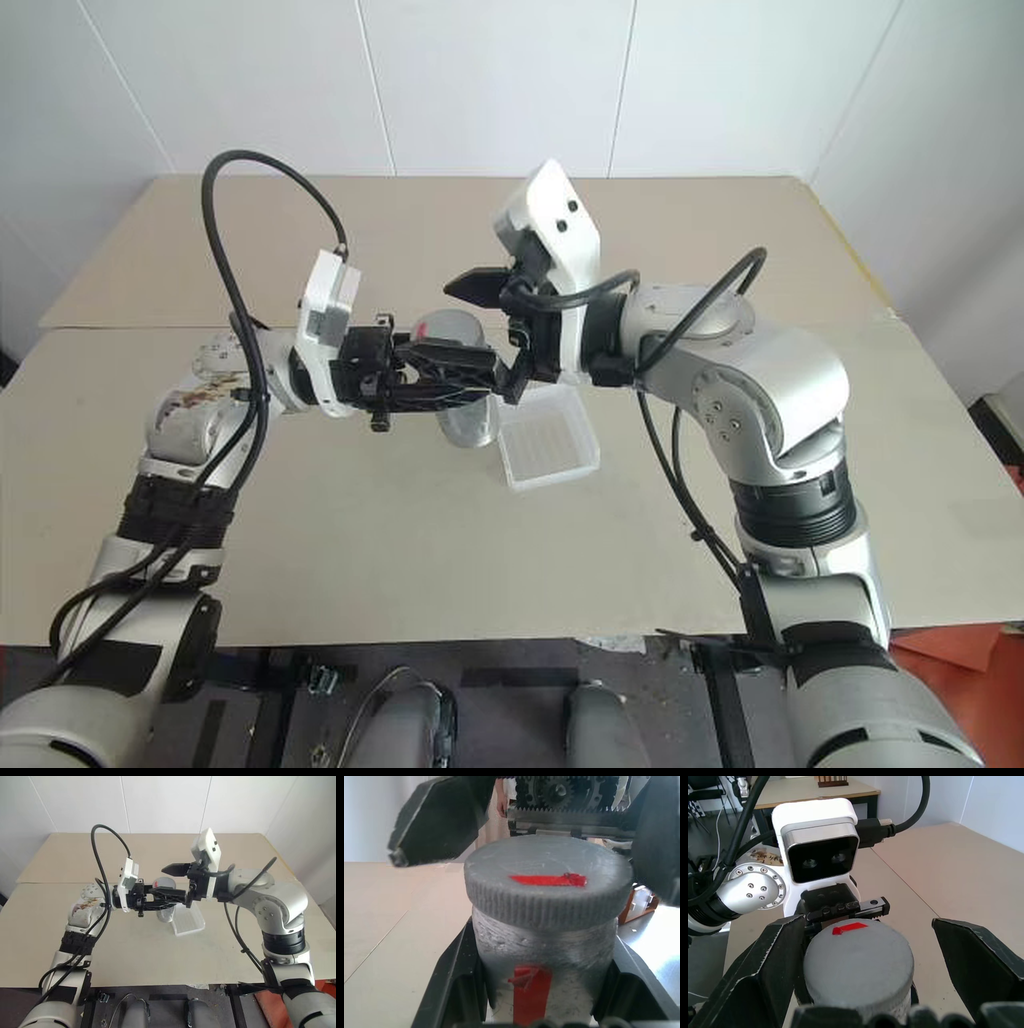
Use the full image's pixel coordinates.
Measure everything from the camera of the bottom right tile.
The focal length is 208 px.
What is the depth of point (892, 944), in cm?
8.7
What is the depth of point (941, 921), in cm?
9.5
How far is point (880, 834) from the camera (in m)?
0.13
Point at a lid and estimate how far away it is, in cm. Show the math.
Pixel: (858, 957)
Endpoints: (803, 962), (912, 974)
Apparent size = √((912 - 803)² + (974 - 962)²) = 110 px
Real size ≈ 4.3 cm
Distance from the camera = focal length × real size / apparent size = 208 × 4.3 / 110 = 8.1 cm
